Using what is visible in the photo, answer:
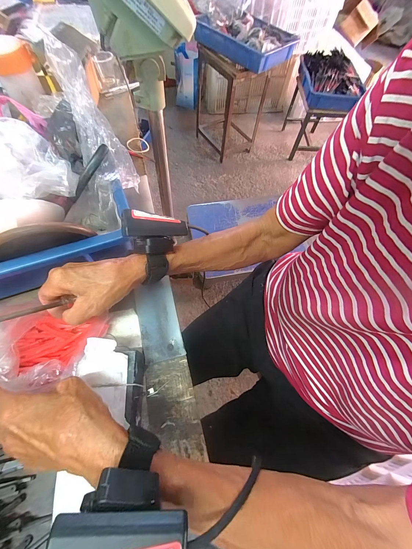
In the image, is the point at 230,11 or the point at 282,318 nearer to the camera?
the point at 282,318

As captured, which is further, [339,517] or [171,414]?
[171,414]

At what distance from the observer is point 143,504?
0.429 ft

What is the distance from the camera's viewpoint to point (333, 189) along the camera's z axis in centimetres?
23.0

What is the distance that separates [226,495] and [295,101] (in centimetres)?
184.3

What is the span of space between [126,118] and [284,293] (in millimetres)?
525

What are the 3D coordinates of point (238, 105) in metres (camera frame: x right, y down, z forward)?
(0.221, -1.161, 1.599)

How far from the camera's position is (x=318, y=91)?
1107 millimetres

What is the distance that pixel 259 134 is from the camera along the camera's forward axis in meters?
1.550

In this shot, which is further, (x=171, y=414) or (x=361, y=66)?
(x=361, y=66)

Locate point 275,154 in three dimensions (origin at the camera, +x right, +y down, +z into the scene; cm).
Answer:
(44.0, -76.1, 147.3)

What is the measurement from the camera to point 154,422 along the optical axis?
0.874 ft

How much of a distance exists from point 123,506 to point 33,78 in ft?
2.054

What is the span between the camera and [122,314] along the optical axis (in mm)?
320

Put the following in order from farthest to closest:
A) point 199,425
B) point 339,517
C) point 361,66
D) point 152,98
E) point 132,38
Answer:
point 361,66 → point 152,98 → point 132,38 → point 199,425 → point 339,517

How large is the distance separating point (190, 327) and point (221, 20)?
1.393 m

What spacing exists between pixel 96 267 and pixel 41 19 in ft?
3.292

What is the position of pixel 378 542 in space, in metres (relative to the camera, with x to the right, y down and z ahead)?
(0.107, 0.166, 0.144)

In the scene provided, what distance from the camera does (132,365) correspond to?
252mm

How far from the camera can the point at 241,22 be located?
107.1cm

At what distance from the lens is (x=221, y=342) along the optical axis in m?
0.451

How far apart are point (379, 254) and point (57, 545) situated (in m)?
0.283

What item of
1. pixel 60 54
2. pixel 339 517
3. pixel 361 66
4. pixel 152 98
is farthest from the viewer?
pixel 361 66
